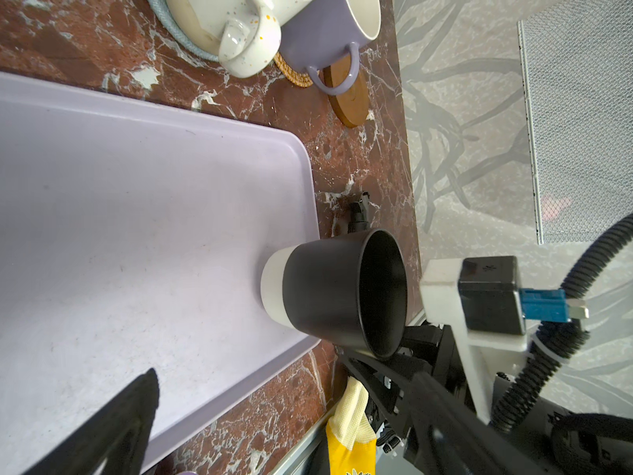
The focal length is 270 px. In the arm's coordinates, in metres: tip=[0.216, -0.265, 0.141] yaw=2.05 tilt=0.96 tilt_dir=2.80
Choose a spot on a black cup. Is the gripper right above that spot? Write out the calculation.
Black cup: pixel (332, 284)
Spot straight below the gripper: (142, 334)
Offset right in the image: about 0.087 m
Offset up in the image: about 0.031 m
Image right, in the arm's axes = (cos(yaw), sin(yaw)) = (cos(2.05), sin(2.05)) = (-0.461, 0.887)
Image up, in the arm's axes = (-sin(yaw), cos(yaw)) = (-0.887, -0.461)
Move = offset right * image right + offset up * image up = 0.087 * (-0.461, 0.887) + 0.031 * (-0.887, -0.461) = (-0.068, 0.063) m
Target = tip + move = (0.216, -0.265) + (-0.068, 0.063) = (0.148, -0.202) m
Length of the move = sqrt((-0.068)^2 + 0.063^2) = 0.093 m
Lined up (within 0.02 m)? 0.093 >= 0.02, so no
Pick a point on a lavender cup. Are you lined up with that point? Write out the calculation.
Lavender cup: pixel (335, 27)
Spot straight below the gripper: (142, 334)
Offset right in the image: about 0.128 m
Offset up in the image: about 0.255 m
Image right, in the arm's axes = (cos(yaw), sin(yaw)) = (cos(2.05), sin(2.05)) = (-0.461, 0.887)
Image up, in the arm's axes = (-sin(yaw), cos(yaw)) = (-0.887, -0.461)
Move = offset right * image right + offset up * image up = 0.128 * (-0.461, 0.887) + 0.255 * (-0.887, -0.461) = (-0.285, -0.004) m
Target = tip + move = (0.216, -0.265) + (-0.285, -0.004) = (-0.069, -0.269) m
Length of the move = sqrt((-0.285)^2 + (-0.004)^2) = 0.285 m
Lined up (within 0.02 m)? 0.285 >= 0.02, so no
